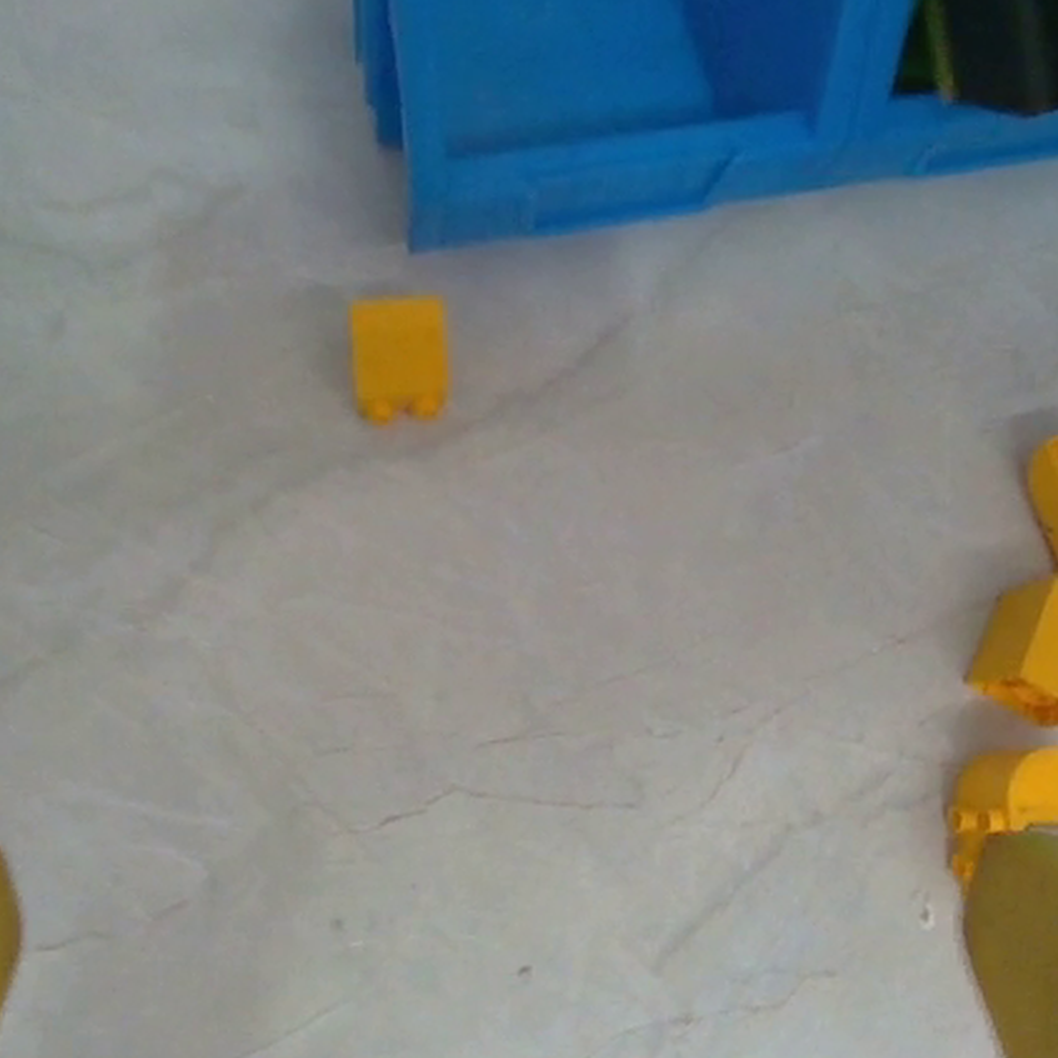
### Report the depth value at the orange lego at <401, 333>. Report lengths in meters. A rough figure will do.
0.33

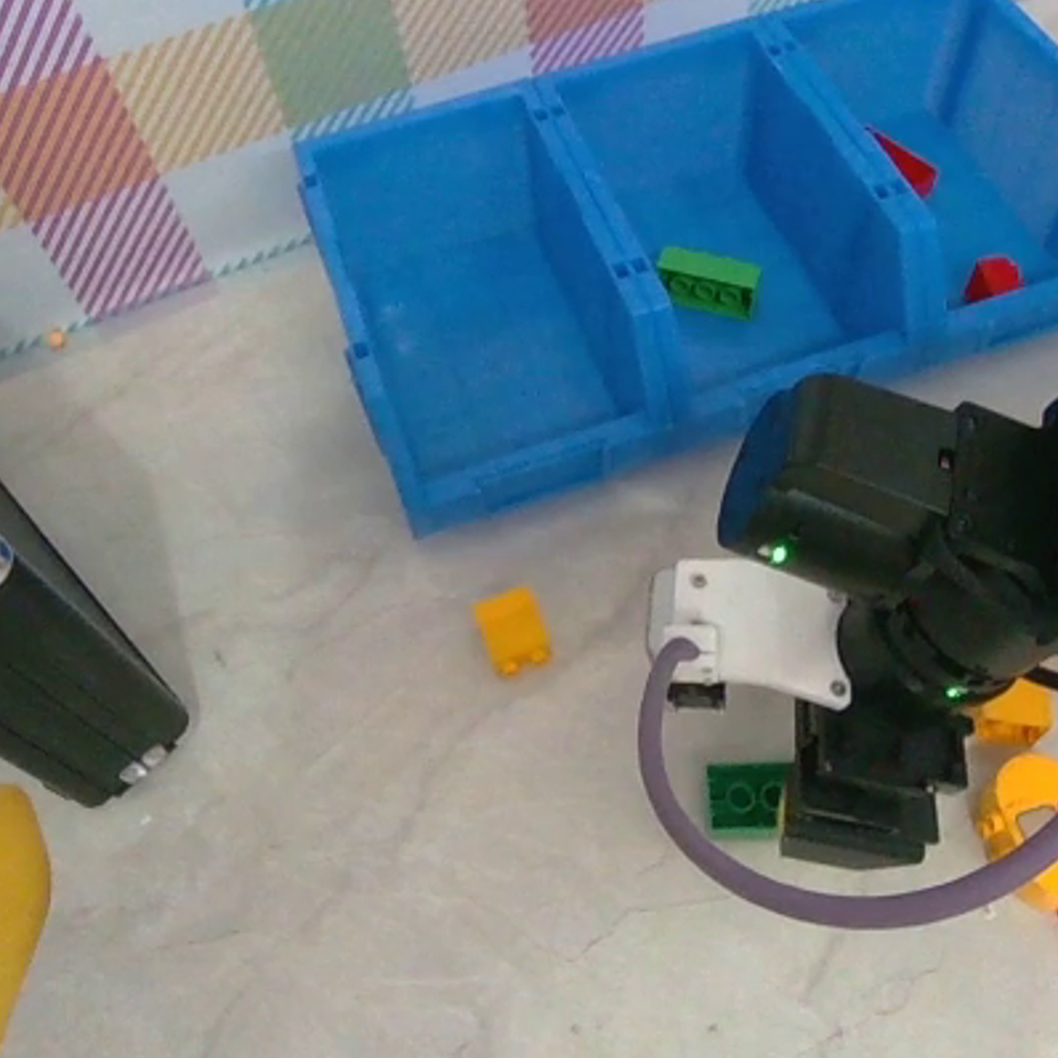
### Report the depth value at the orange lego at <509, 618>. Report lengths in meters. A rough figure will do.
0.54

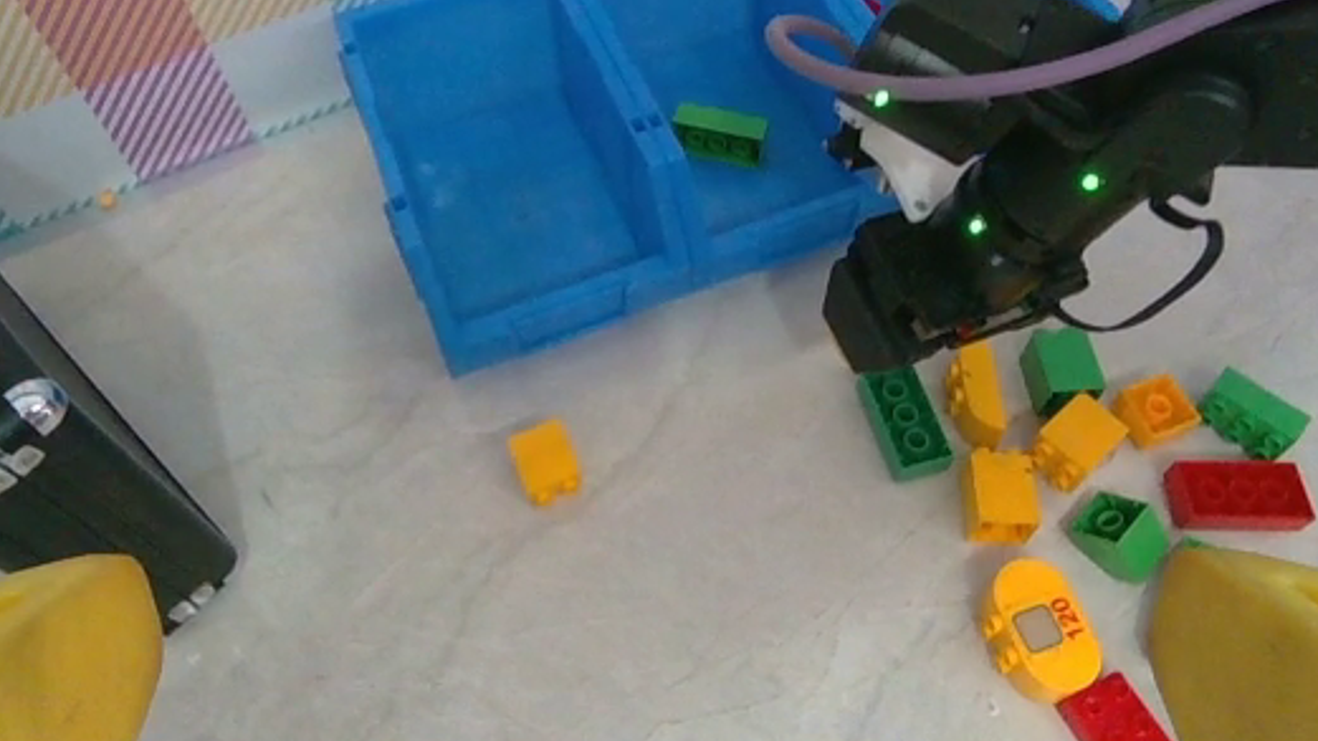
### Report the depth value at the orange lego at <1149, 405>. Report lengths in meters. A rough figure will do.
0.56

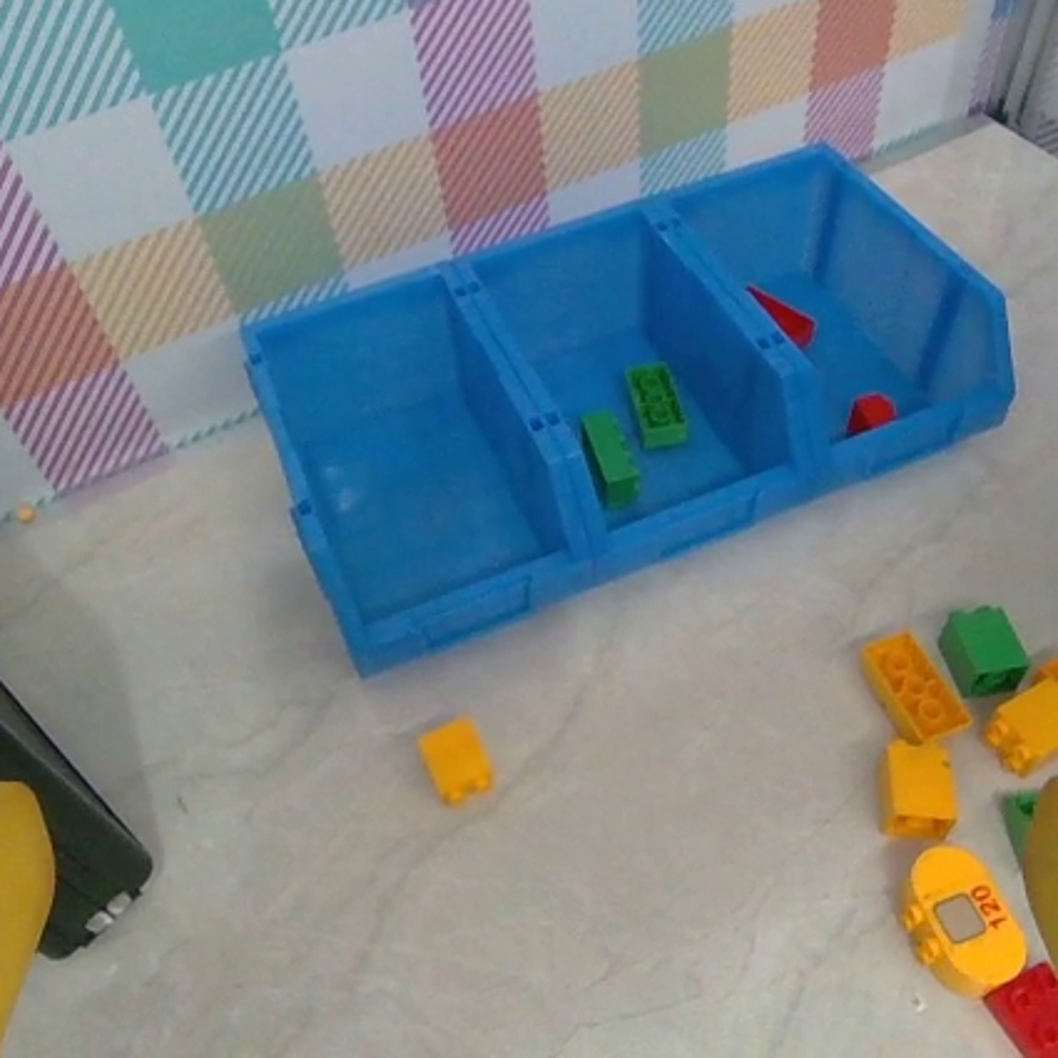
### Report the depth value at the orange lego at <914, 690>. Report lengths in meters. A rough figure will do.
0.56

